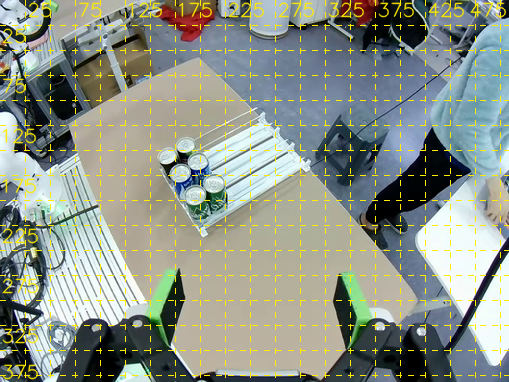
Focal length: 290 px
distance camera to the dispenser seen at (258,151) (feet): 2.9
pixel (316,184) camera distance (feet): 2.7
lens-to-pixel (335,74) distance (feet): 7.7
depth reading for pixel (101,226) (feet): 2.9
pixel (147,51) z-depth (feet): 6.1
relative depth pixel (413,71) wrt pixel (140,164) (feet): 5.5
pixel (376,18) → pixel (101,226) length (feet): 9.0
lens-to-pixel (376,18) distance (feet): 7.0
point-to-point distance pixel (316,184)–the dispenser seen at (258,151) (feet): 0.7
